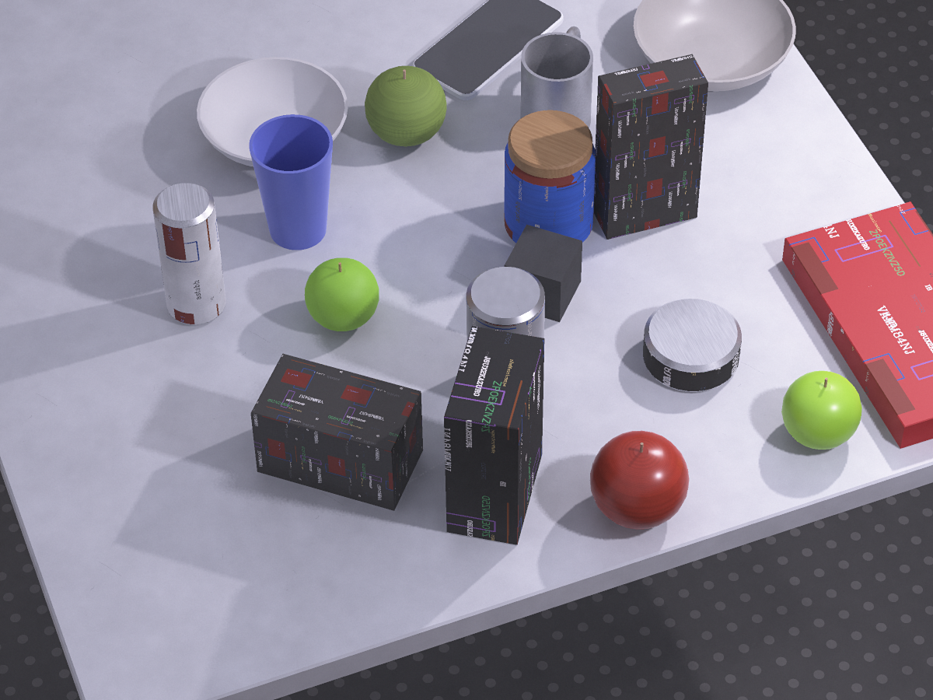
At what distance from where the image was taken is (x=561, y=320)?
2.321 m

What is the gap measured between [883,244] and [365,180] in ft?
1.589

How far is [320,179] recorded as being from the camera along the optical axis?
2314 mm

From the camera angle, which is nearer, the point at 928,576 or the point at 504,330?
the point at 504,330

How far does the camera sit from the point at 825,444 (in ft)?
7.195

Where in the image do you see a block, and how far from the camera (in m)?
(550, 266), 2.291 m

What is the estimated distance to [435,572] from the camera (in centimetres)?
214.2

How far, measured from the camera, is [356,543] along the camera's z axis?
2.162 meters

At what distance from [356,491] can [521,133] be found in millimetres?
367

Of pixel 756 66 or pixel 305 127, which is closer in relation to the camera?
pixel 305 127

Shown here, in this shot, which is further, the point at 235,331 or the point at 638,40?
the point at 638,40

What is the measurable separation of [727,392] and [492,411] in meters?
0.295

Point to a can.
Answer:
[692, 344]

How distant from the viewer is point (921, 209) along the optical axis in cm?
330.7

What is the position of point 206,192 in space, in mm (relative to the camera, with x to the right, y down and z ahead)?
(-224, -136, 2242)

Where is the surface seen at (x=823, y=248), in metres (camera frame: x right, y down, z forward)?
(0.320, -0.091, 2.334)

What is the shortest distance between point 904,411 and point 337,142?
61.1 centimetres

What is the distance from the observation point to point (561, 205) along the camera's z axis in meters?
2.320

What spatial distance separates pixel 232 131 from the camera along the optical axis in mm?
2474
